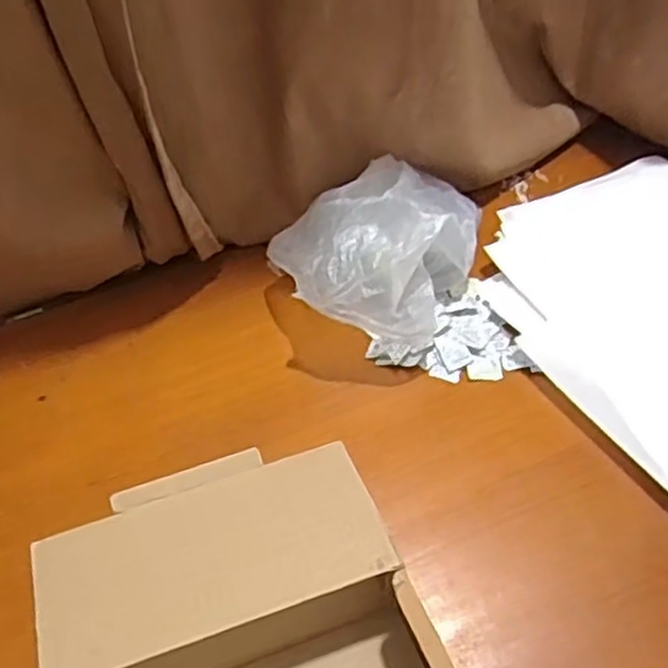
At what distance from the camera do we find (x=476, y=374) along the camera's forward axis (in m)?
0.738

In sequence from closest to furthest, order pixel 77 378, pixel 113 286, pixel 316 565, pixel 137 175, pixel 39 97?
pixel 316 565 < pixel 39 97 < pixel 137 175 < pixel 77 378 < pixel 113 286

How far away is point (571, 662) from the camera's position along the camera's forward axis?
1.836 ft

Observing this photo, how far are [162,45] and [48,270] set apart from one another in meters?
0.257

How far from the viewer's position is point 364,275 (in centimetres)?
68.5

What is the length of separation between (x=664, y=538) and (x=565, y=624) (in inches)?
4.68

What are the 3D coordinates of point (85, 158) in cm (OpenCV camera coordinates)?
(-22.1, -15.3, 66.4)

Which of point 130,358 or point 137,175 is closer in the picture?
point 137,175

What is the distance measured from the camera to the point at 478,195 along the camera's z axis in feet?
2.899

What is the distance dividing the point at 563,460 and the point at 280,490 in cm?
25.9

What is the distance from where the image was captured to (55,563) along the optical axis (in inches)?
21.38

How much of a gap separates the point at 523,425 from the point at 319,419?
0.194 metres

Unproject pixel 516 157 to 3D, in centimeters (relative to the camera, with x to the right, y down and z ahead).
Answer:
(21.0, -20.1, 89.0)

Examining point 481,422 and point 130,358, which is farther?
point 130,358

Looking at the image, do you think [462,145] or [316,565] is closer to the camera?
[316,565]

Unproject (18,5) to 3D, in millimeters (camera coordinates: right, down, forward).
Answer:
(-225, -232, 547)

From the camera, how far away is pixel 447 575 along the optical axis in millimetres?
612

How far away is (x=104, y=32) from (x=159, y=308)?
313 millimetres

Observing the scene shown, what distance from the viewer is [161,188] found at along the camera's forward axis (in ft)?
2.268

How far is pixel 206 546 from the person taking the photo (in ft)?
1.819

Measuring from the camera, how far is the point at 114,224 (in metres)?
0.736

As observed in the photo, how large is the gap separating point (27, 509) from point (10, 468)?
0.050 meters

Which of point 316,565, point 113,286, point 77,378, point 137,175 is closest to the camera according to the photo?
point 316,565
